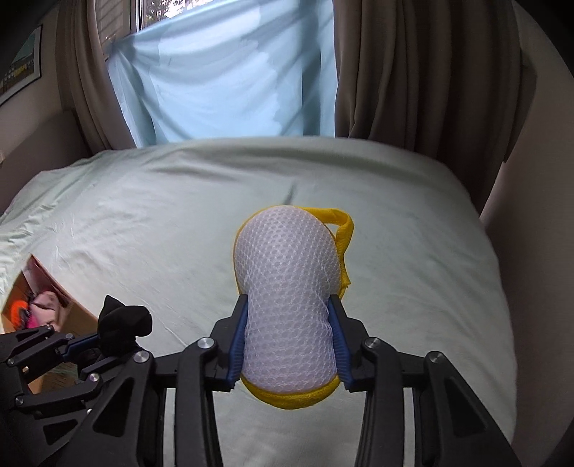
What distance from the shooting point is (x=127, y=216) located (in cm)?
41.8

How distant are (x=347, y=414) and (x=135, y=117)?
147.4 cm

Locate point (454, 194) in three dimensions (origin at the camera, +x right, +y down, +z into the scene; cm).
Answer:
(37.0, -11.3, 37.5)

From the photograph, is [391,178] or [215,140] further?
[215,140]

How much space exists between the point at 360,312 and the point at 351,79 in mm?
528

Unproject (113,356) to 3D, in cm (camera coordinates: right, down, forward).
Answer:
(-9.6, 6.1, 8.1)

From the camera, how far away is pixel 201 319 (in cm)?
25.2

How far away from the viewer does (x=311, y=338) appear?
0.084 meters

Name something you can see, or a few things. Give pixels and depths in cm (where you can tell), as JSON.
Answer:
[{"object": "white mesh sponge", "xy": [289, 273]}, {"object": "light blue sheet", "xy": [222, 72], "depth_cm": 64.0}, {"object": "sock", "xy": [124, 323], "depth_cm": 8.7}]

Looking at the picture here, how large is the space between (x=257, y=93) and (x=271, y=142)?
393 millimetres

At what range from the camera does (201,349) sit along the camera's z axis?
71 millimetres

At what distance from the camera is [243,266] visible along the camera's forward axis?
0.116 meters

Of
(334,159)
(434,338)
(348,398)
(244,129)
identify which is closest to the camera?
(348,398)

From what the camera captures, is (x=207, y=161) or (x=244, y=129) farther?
(x=244, y=129)

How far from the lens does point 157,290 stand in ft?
0.928

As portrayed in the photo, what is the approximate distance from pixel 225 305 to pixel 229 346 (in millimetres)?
199

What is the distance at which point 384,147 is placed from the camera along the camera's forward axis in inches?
17.91

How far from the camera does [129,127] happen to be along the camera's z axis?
2.931 feet
